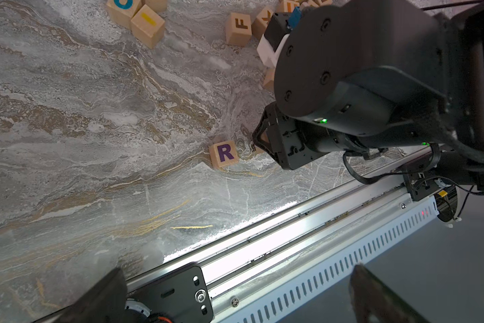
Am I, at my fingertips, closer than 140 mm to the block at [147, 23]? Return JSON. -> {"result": false}
